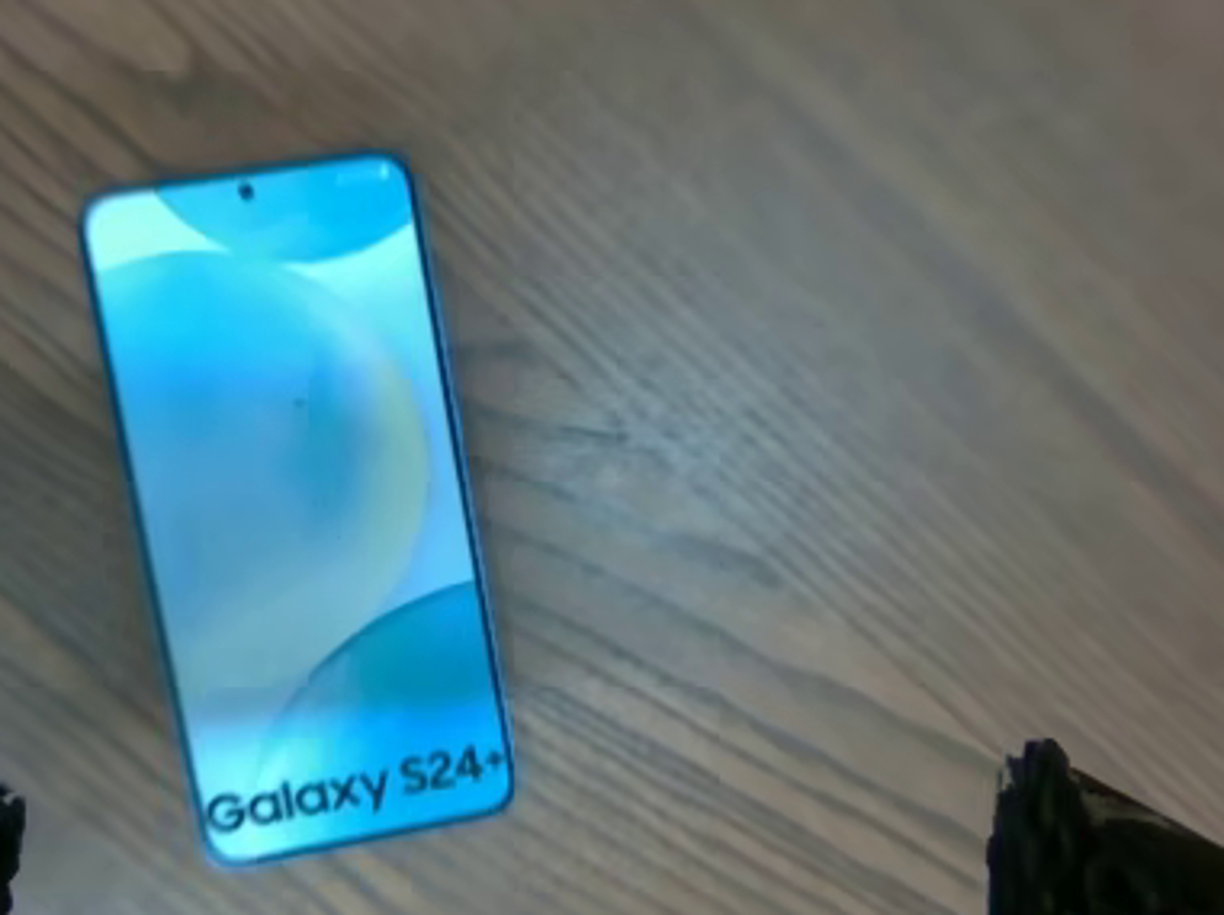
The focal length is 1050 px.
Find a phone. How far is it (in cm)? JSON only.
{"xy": [290, 431], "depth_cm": 24.0}
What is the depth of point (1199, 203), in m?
0.269
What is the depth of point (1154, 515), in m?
0.274
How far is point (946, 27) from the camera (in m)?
0.258
